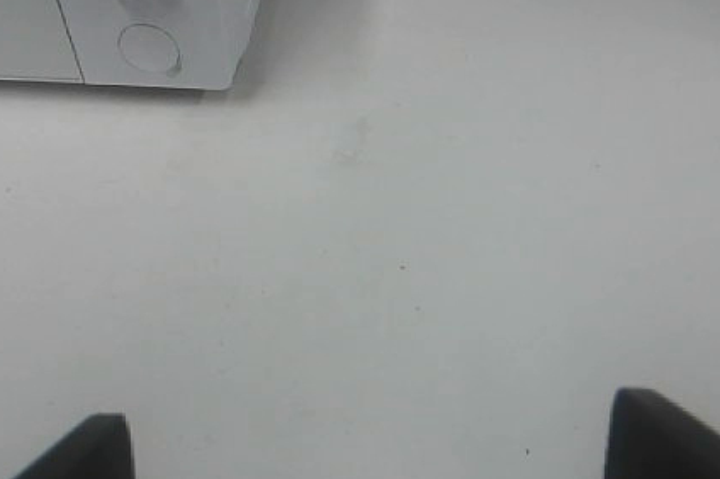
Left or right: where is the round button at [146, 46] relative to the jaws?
left
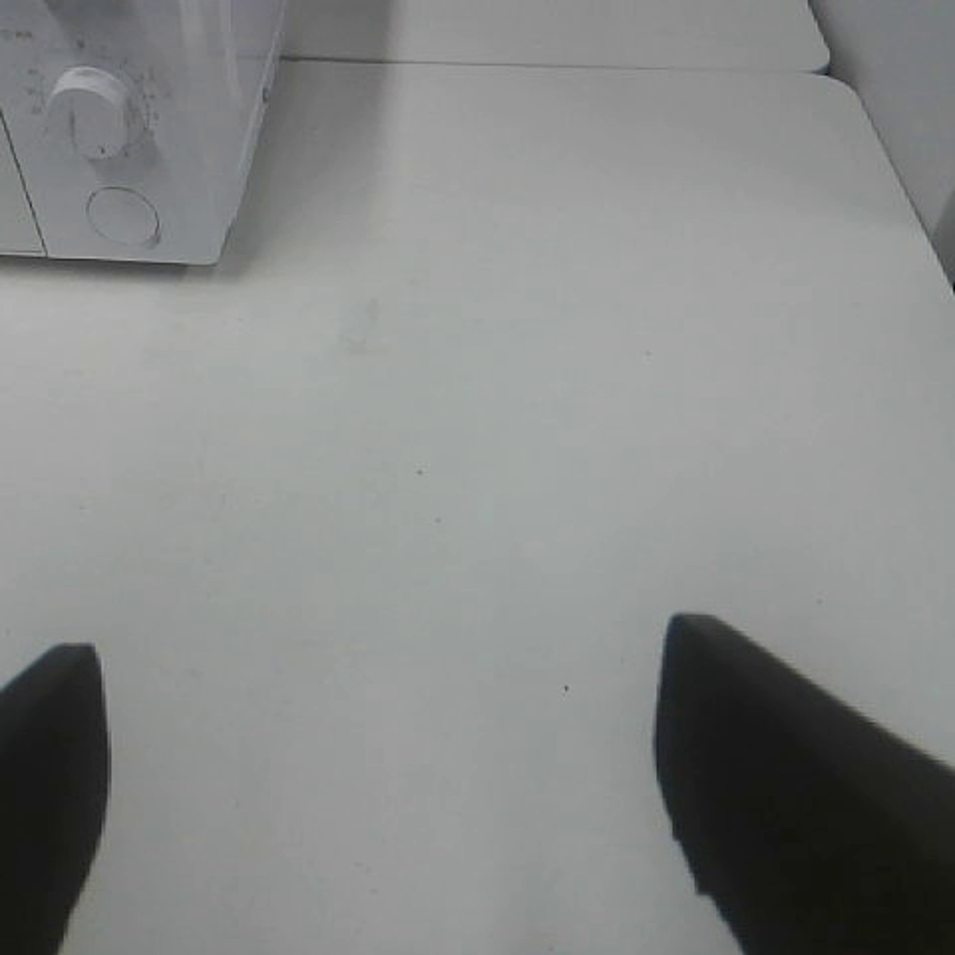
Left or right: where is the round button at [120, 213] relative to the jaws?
left
